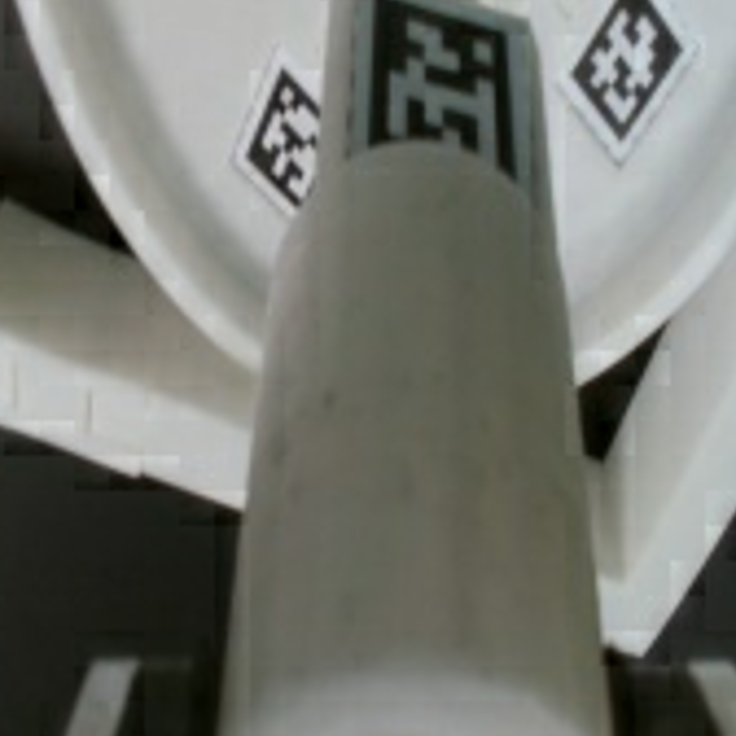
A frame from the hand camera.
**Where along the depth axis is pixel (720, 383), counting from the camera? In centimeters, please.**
Approx. 19.7 centimeters.

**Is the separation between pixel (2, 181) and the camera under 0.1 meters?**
No.

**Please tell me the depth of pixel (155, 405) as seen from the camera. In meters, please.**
Approx. 0.198 meters.

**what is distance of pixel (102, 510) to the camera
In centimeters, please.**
Approx. 25.5 centimeters.

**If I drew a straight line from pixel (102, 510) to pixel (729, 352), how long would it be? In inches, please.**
Approx. 8.3 inches.

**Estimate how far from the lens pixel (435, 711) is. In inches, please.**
Approx. 2.6 inches.

